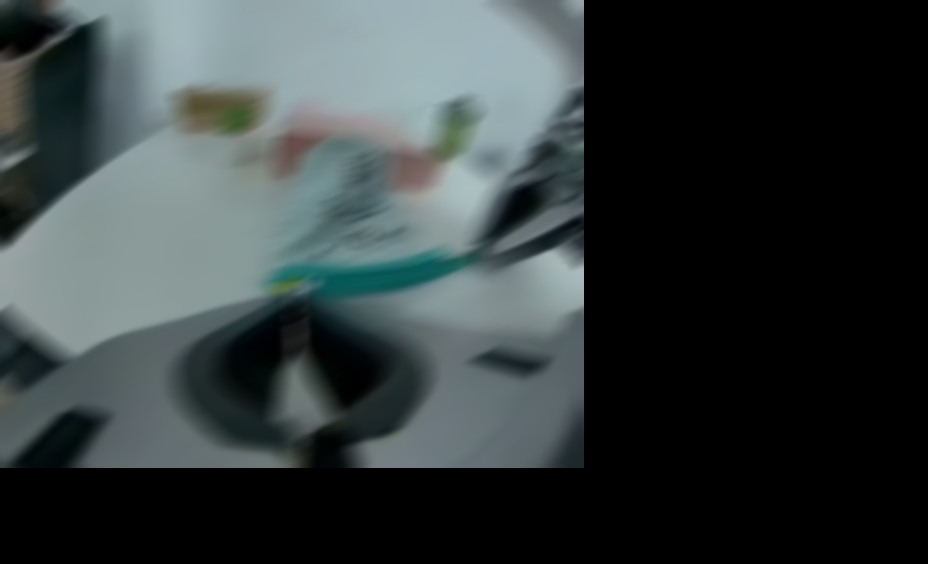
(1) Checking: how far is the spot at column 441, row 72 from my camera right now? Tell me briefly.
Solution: Close to 446 millimeters.
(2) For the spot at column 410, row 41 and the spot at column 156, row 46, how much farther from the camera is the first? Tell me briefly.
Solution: About 64 millimeters.
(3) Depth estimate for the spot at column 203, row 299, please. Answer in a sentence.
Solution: The spot at column 203, row 299 sits about 133 millimeters away.
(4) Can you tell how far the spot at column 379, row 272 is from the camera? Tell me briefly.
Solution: Somewhere near 139 millimeters.
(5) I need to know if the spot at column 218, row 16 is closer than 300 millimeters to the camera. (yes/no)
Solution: no
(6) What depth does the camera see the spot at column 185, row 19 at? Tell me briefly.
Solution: Roughly 370 millimeters.
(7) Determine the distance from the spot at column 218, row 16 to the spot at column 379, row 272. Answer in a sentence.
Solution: The distance is about 754 millimeters.
